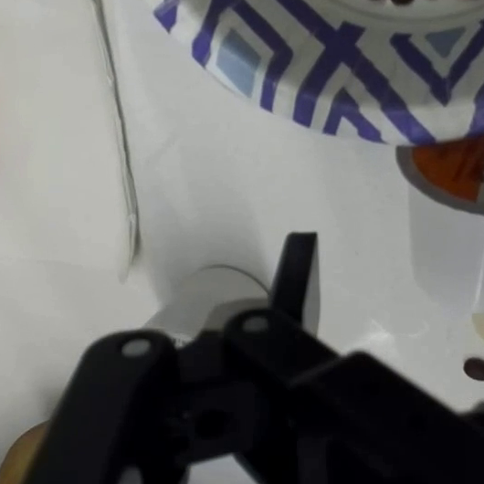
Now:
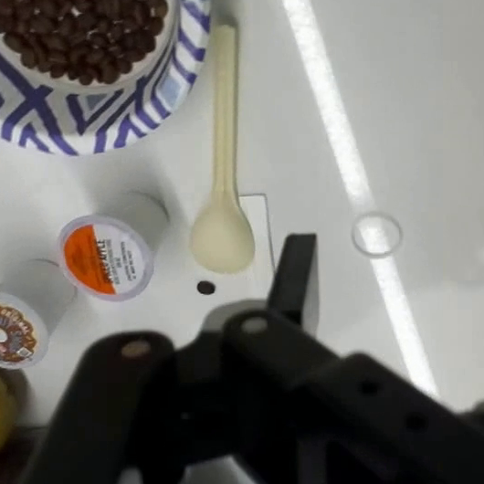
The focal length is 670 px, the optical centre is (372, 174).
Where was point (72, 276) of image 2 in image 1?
hidden
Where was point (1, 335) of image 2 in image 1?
hidden
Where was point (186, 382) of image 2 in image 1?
on the gripper
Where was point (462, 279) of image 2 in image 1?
out of view
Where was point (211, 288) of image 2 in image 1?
out of view
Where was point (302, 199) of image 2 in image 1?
out of view
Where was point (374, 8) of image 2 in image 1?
out of view
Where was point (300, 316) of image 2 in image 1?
on the gripper
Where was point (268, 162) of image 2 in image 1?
out of view
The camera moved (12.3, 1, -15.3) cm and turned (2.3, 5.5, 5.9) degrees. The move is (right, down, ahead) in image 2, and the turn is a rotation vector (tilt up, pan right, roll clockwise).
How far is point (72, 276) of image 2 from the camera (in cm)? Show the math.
In image 1: hidden, so can't triangulate
Estimated depth: about 35.2 cm
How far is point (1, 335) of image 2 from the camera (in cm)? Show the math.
In image 1: hidden, so can't triangulate
Estimated depth: about 36.9 cm
